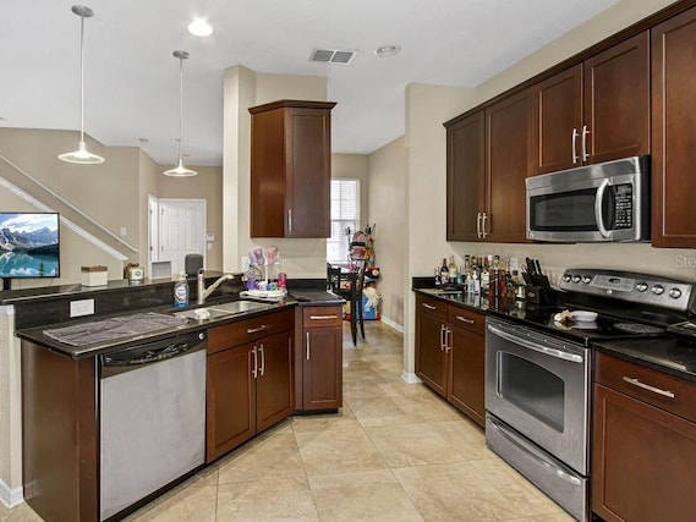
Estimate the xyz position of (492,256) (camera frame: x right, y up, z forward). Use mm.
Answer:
(1273, 43, 4076)

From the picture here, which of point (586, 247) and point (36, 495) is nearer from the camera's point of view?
point (36, 495)

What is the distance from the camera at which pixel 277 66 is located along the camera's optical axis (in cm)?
396

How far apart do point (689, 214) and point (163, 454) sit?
9.05 ft

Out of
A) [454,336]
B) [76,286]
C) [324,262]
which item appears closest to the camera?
[76,286]

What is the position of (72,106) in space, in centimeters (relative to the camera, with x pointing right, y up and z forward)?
(-307, 172, 525)

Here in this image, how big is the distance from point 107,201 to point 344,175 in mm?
3703

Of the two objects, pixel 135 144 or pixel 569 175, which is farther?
pixel 135 144

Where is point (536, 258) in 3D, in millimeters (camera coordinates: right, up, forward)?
(1487, 19, 3643)

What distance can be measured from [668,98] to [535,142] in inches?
40.2

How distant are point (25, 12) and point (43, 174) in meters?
4.44

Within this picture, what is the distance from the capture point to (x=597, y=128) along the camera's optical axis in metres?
2.55

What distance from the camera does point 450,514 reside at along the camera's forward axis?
2.31 meters

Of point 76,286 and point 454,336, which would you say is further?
point 454,336

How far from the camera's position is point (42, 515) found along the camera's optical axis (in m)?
2.28

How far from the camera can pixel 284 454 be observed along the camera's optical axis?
296 centimetres

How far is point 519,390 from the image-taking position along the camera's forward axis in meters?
2.71

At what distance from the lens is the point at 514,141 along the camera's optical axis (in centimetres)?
335

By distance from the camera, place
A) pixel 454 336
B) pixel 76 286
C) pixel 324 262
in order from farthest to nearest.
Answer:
pixel 324 262 → pixel 454 336 → pixel 76 286

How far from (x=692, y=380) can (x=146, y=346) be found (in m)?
2.31

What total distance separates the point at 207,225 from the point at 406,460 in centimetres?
719

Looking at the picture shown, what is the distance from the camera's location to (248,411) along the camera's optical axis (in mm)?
3006

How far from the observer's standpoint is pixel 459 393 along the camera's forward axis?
350cm
